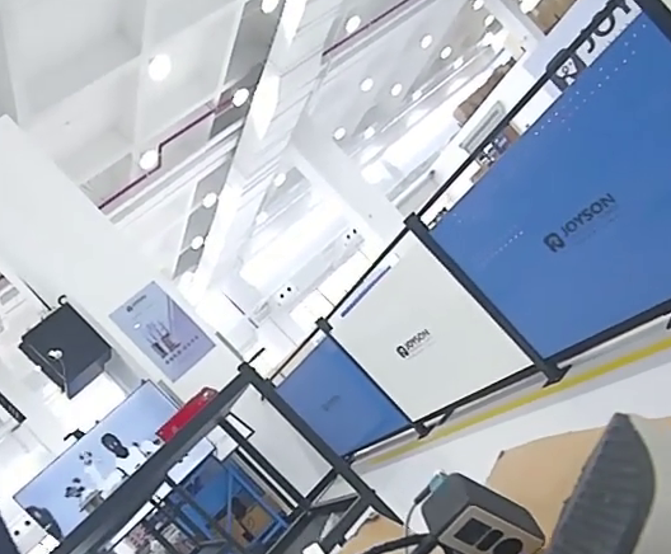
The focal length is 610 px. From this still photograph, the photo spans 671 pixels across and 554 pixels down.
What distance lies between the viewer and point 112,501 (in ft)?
3.032

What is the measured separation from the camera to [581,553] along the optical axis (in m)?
0.081

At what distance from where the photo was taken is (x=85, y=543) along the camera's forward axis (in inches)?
35.27

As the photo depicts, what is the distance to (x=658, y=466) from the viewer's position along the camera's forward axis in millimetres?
79

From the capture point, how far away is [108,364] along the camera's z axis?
380.2cm

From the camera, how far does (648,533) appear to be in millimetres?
72

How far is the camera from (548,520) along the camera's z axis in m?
0.481
